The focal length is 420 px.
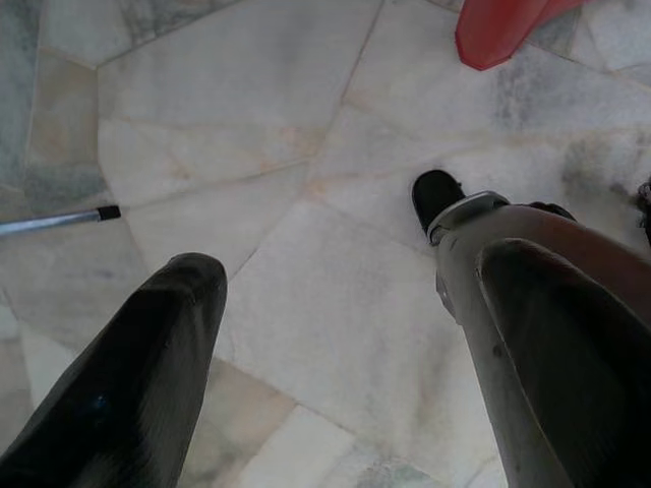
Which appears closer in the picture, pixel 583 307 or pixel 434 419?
pixel 583 307

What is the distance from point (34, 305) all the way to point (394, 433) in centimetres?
68.6

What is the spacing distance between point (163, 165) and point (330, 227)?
11.36 inches

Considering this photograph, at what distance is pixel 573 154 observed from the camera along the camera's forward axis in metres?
0.56

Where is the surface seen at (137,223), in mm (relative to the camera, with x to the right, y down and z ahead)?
(-317, -38, 682)

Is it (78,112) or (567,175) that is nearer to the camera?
(567,175)

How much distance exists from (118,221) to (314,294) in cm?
35.6

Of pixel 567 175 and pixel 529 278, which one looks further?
pixel 567 175

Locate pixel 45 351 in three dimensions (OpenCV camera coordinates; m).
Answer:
(-0.532, 0.199, 0.769)

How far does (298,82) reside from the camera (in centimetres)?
60.1

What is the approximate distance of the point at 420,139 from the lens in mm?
587

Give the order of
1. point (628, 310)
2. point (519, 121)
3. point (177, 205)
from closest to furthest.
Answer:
point (628, 310), point (519, 121), point (177, 205)

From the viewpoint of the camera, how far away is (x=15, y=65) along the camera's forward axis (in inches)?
26.95

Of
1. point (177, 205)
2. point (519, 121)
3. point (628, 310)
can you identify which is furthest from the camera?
point (177, 205)

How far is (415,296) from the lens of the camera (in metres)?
0.62

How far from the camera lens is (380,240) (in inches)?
24.21

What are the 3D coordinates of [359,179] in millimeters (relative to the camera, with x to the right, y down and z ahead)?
(47, -98, 608)

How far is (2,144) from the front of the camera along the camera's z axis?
714mm

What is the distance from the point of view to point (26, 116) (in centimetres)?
69.5

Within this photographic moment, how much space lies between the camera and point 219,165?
64.0 centimetres

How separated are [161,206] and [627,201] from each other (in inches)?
27.36

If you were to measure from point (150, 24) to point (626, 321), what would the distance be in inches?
29.02

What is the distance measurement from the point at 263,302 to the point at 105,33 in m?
0.50
